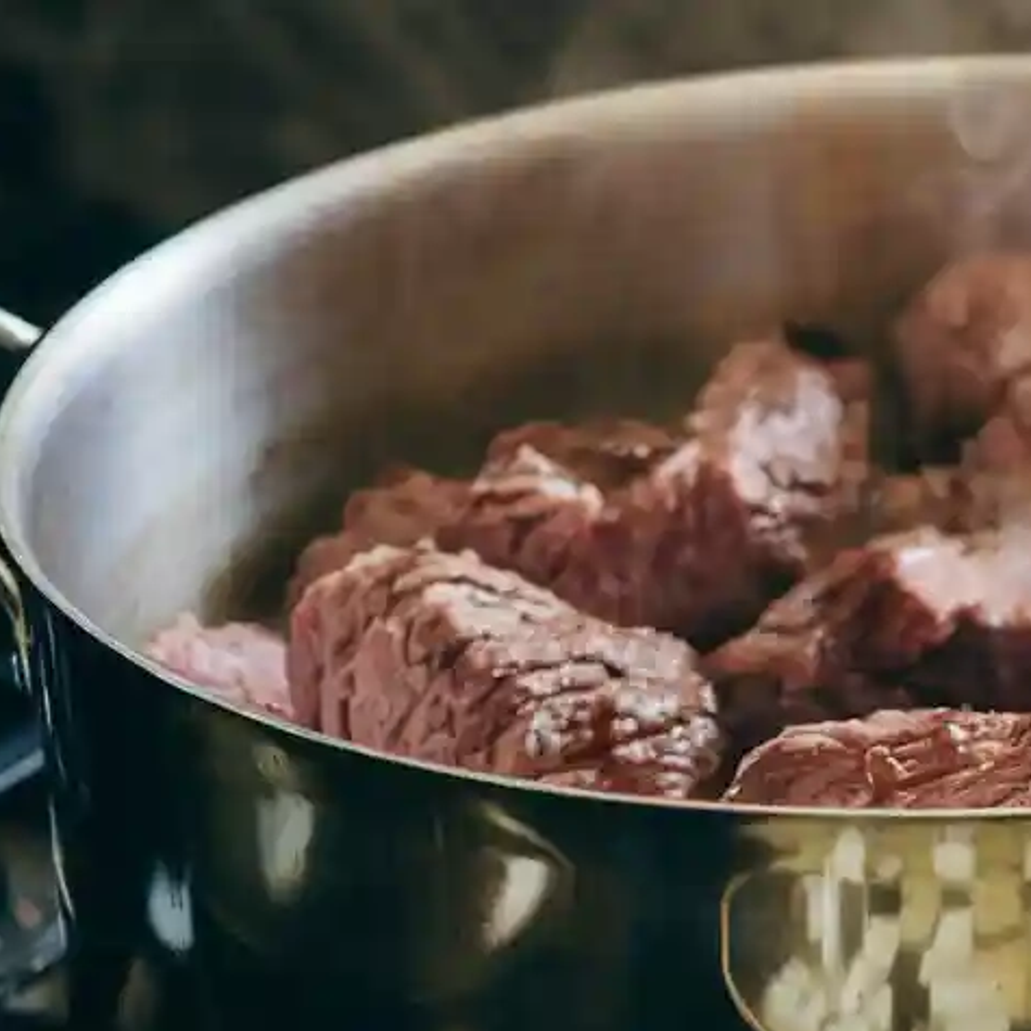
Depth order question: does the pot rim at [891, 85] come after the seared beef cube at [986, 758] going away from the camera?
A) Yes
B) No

A

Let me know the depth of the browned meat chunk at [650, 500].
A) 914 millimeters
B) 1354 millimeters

A

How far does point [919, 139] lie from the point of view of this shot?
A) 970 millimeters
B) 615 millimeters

A

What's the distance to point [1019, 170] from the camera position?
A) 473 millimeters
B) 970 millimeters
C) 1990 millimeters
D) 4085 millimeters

B

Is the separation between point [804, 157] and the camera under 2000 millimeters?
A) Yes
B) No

A

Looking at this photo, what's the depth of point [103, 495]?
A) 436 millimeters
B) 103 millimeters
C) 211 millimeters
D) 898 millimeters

D

